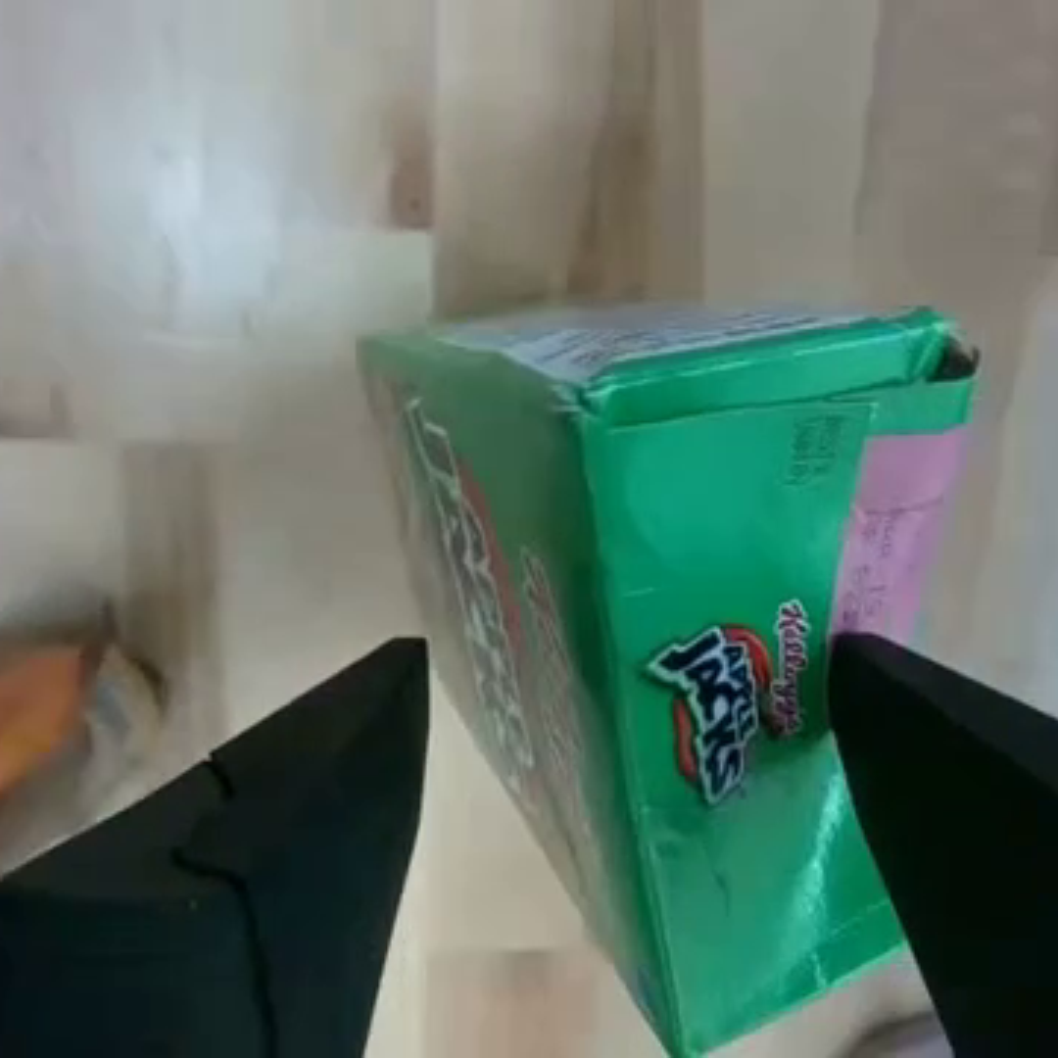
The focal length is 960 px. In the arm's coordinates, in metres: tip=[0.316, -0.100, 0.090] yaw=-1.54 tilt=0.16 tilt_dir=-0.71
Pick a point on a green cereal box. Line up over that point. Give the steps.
Green cereal box: pixel (653, 706)
Where the gripper would land: (655, 683)
Offset right in the image ≈ -0.003 m
Offset up in the image ≈ 0.004 m
Image right, in the arm's axes = (cos(yaw), sin(yaw)) = (cos(-1.54), sin(-1.54)) = (0.031, -1.000)
Image up, in the arm's axes = (-sin(yaw), cos(yaw)) = (1.000, 0.031)
Move = offset right × image right + offset up × image up = -0.003 × (0.031, -1.000) + 0.004 × (1.000, 0.031) = (0.004, 0.003) m
New position = tip + move = (0.316, -0.100) + (0.004, 0.003) = (0.320, -0.097) m
Distance to move = √(0.004² + 0.003²) = 0.005 m
Already lined up (within 0.02 m)? 0.005 < 0.02, so yes
